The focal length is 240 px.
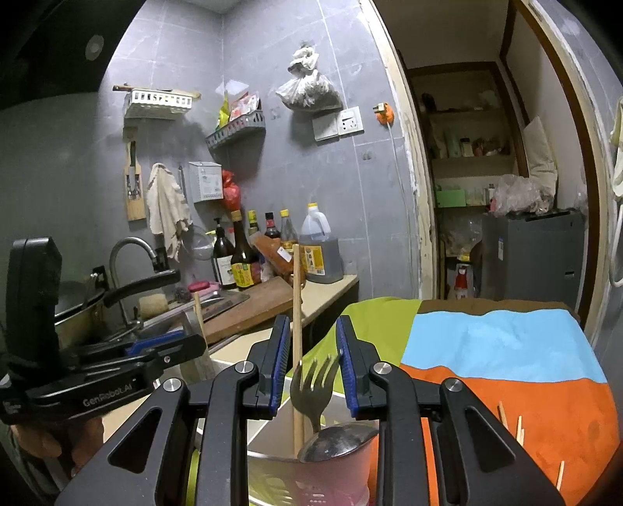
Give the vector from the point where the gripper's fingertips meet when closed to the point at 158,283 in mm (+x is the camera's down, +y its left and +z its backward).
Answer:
(7, 274, -242)

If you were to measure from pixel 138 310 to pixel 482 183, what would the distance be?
2172 millimetres

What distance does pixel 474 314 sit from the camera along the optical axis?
0.360 metres

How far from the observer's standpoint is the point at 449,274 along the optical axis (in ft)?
5.316

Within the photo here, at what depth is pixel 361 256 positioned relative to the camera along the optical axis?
0.765 meters

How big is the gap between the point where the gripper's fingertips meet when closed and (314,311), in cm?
44.1

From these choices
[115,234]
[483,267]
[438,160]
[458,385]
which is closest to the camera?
[458,385]

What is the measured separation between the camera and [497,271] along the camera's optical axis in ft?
2.996

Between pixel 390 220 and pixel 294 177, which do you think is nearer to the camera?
pixel 390 220

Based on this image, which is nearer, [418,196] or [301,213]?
[418,196]

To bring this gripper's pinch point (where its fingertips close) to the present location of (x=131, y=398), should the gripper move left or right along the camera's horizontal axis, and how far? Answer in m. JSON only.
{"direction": "left", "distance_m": 0.090}

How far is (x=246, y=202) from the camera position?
973 mm

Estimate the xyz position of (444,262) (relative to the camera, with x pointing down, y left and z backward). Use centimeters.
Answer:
(2.0, -97.1, -152.6)

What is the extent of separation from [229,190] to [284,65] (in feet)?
1.867

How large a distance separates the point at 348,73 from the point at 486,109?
1.502 metres

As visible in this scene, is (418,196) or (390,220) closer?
(418,196)

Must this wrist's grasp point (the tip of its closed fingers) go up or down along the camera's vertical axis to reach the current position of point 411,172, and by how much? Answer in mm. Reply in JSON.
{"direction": "up", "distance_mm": 292}

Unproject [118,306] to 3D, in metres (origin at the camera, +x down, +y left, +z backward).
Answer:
(0.145, 0.594, -0.562)

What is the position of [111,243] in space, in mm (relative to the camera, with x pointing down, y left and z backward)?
(-53, 629, -567)

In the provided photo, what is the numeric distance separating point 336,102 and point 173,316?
2.797 feet

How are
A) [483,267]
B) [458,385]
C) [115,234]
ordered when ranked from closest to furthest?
[458,385] → [115,234] → [483,267]

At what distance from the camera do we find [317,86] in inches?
23.49

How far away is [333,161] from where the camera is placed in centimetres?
73.0

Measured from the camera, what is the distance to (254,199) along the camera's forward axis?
3.099 ft

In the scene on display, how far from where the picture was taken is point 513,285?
770 mm

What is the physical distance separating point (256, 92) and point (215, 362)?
40.04 inches

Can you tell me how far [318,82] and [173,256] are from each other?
74.4 centimetres
